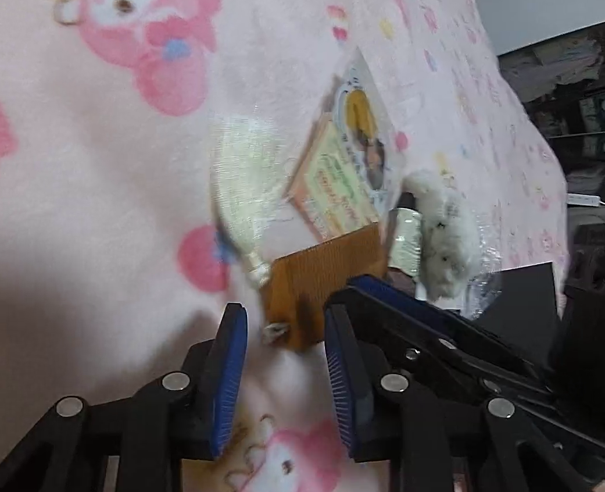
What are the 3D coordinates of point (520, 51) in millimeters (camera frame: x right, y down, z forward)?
(1170, -992, 1423)

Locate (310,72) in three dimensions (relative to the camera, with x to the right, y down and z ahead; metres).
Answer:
(0.005, -0.091, 0.173)

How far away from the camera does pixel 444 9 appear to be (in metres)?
0.53

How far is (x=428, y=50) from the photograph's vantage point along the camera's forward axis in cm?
36.9

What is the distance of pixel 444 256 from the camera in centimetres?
25.0

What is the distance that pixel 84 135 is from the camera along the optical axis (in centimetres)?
8.9

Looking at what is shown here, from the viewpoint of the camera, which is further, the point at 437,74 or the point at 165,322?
the point at 437,74

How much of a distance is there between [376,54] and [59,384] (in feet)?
0.86

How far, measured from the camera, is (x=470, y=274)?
0.26 metres

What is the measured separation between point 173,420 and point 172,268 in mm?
56

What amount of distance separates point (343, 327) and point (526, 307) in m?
0.32

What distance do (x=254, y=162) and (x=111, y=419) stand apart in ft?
0.35

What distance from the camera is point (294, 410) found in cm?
15.1

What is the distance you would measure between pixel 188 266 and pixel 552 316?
35.5cm

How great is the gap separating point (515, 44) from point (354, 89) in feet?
5.99

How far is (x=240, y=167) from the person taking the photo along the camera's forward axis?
136 millimetres

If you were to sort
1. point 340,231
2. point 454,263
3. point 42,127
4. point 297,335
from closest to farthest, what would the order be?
point 42,127 < point 297,335 < point 340,231 < point 454,263

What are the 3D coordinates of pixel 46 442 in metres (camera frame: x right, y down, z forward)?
(-0.051, 0.042, 0.051)

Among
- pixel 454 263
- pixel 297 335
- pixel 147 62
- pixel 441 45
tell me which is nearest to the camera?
pixel 147 62

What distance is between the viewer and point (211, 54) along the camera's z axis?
0.410 ft

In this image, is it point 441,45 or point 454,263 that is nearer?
point 454,263

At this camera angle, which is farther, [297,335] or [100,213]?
[297,335]

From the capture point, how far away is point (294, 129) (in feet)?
0.53
